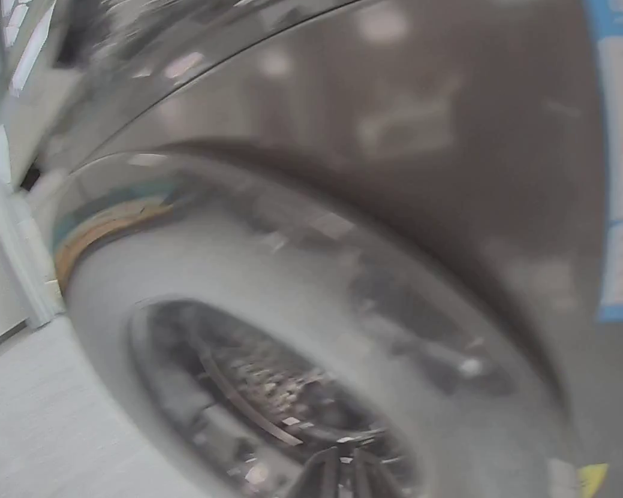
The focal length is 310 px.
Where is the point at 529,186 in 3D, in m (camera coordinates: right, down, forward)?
(0.065, -0.021, 0.081)

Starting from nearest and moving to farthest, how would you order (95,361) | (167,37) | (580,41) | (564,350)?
(580,41) < (564,350) < (167,37) < (95,361)

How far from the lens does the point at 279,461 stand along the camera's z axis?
343mm

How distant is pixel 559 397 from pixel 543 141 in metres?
0.105

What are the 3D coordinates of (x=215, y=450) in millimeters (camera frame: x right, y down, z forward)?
(-131, 260, 352)

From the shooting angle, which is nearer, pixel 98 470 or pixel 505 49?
pixel 505 49

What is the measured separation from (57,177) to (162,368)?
0.219 metres

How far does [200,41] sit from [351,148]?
0.244 ft

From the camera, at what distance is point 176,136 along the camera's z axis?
139 millimetres

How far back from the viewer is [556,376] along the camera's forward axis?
97mm

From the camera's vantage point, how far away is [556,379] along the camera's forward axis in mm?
98

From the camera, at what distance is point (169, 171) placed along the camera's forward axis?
0.491ft

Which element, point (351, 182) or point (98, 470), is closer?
point (351, 182)

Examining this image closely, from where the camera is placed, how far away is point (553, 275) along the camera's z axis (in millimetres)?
86

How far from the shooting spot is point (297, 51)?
0.318 feet

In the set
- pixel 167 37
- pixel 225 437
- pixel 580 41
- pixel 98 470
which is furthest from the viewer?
pixel 98 470

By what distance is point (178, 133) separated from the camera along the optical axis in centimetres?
13.8

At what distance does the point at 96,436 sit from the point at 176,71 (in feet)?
4.438

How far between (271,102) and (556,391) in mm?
163

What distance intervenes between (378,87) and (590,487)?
0.736 feet

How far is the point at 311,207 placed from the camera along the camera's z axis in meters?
0.120

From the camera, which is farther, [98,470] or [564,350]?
[98,470]

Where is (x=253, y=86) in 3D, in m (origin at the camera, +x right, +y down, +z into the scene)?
(-0.022, -0.060, 0.110)
